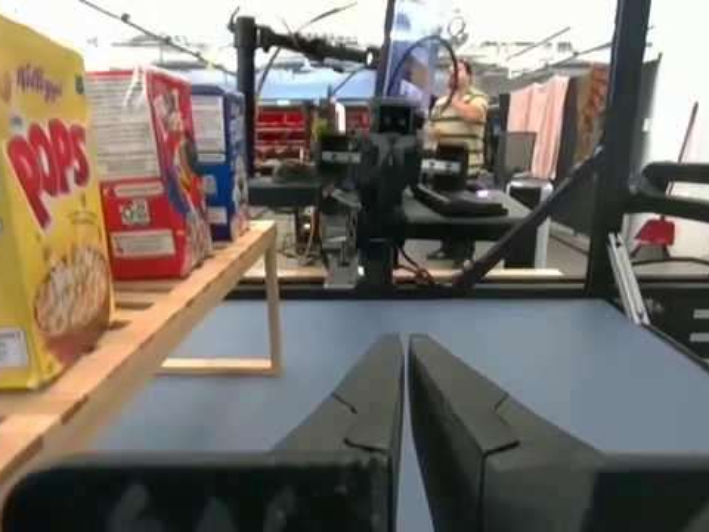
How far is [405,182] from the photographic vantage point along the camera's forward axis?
58.5cm

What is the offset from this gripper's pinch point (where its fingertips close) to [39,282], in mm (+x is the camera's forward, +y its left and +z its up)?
(52, 118, 14)

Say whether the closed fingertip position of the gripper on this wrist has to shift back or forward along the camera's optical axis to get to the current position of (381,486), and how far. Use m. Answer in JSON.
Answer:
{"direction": "back", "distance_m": 0.073}

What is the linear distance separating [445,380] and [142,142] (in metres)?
0.245

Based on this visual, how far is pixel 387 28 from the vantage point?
976 millimetres

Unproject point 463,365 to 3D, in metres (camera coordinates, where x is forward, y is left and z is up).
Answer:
(0.086, -0.020, -0.018)

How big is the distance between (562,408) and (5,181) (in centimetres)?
46.5

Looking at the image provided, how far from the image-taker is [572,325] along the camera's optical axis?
0.652 metres

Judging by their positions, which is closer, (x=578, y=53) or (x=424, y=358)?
(x=424, y=358)

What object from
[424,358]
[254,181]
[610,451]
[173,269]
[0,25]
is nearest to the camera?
[424,358]

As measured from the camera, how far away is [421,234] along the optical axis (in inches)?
46.95

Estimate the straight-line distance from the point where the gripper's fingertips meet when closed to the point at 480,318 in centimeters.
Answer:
60.6

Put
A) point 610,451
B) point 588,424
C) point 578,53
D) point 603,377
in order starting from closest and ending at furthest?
point 610,451 < point 588,424 < point 603,377 < point 578,53

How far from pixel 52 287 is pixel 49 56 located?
0.278 ft

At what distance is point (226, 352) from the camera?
58.9 cm

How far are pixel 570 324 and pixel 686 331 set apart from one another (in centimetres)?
25.9

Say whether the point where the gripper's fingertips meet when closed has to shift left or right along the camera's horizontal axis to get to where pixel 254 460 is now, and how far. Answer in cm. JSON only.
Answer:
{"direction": "left", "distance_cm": 1.9}

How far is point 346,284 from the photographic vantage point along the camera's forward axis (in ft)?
2.545

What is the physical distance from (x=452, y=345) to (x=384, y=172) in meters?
0.231

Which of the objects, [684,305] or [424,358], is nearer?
[424,358]

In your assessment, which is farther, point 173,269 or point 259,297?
point 259,297

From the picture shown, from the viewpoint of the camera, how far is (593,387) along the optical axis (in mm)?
491

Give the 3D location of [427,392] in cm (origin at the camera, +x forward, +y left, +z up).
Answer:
(8.2, -1.3, -2.2)

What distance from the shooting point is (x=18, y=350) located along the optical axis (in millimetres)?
156

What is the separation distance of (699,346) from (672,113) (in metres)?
3.904

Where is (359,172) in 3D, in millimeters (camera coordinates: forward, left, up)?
(597, -7, 116)

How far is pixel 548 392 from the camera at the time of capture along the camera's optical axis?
483 millimetres
